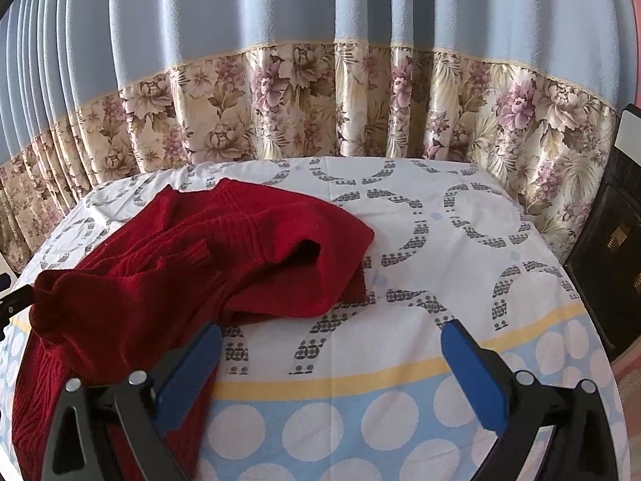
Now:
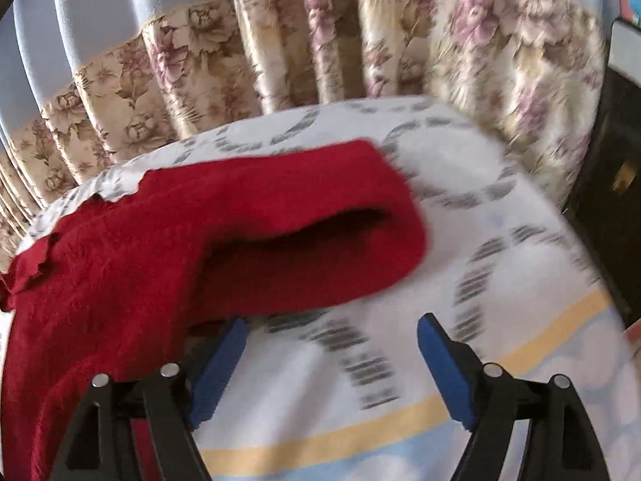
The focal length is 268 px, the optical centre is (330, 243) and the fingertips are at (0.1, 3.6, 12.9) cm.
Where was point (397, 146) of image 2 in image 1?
[453, 202]
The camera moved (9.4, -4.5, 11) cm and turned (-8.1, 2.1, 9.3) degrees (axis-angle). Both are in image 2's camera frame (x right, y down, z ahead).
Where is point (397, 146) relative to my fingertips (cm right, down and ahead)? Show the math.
Same point in image 1: (453, 202)
Lens distortion: too large to triangulate
Estimated depth ≈ 27.7 cm
Right of the camera ≈ 7.5 cm
Down from the camera ≈ -10.8 cm
From the fingertips = (right, down, depth) - fingertips = (7.5, -10.8, 27.7) - (0.1, 3.6, 12.9) = (7.4, -14.4, 14.8) cm
Between the fingers? no
